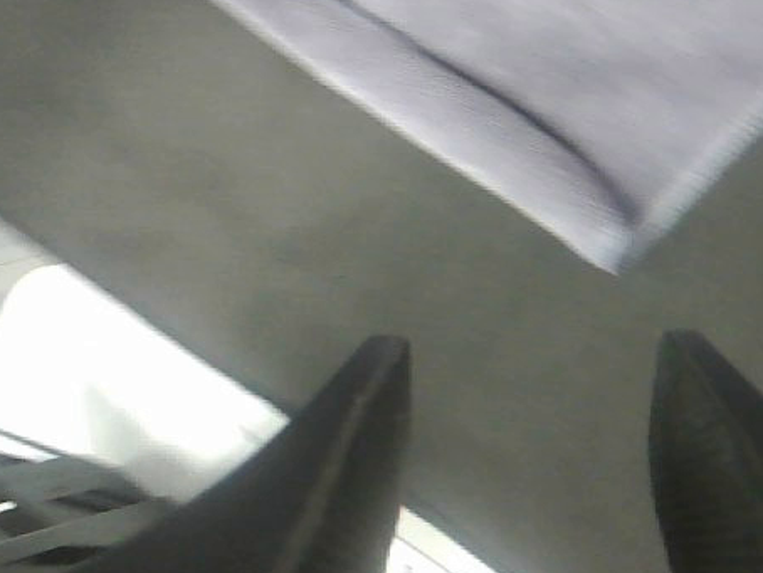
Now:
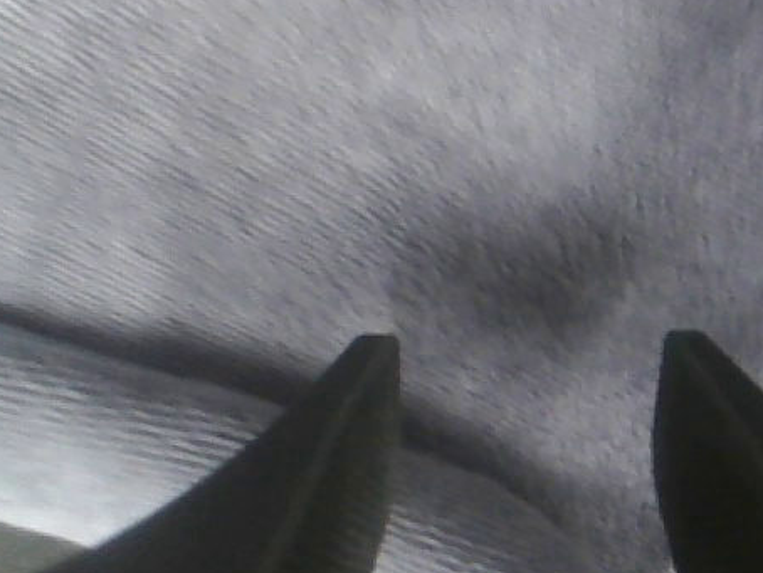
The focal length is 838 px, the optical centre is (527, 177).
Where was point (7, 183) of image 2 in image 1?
[440, 13]
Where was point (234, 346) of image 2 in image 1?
[494, 93]
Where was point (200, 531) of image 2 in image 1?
on the gripper
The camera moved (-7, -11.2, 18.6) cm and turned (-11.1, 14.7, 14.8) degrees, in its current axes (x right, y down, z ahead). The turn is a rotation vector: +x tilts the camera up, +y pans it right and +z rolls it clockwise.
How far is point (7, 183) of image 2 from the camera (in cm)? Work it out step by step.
Same point in image 1: (440, 13)
Lens distortion: small
With the camera's turn undone = (440, 13) rotated by (11.1, -14.7, -14.8) degrees = (133, -120)
Shift in y = -120 - 183 = -303 px
Pixels from centre = -120 - 177 = -297 px
Depth = (focal length * move down - pixels from centre * move ahead) / shift = (838 * (-11.2) - (-297) * 18.6) / (-303) = (-9385.6 - (-5524.2)) / (-303) = -3861.4 / (-303) = 12.7 cm
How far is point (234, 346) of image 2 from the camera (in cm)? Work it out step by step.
Same point in image 1: (494, 93)
Lens distortion: small
With the camera's turn undone = (494, 93) rotated by (11.1, -14.7, -14.8) degrees = (223, -42)
Shift in y = -42 - 346 = -388 px
Pixels from centre = -42 - 177 = -219 px
Depth = (focal length * move down - pixels from centre * move ahead) / shift = (838 * (-11.2) - (-219) * 18.6) / (-388) = (-9385.6 - (-4073.4)) / (-388) = -5312.2 / (-388) = 13.7 cm
